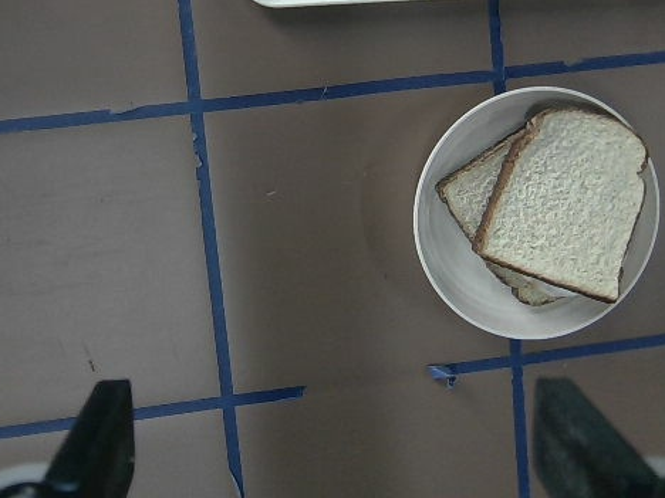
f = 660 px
If the robot grabbed at the view's centre and missed the plate located at (x=461, y=278), on which side of the plate located at (x=461, y=278) did that attempt land, left or right?
(A) left
(B) right
Answer: (A)
Is a small leftward camera yaw a good way to centre the plate located at (x=461, y=278)?
(A) no
(B) yes
Answer: (A)
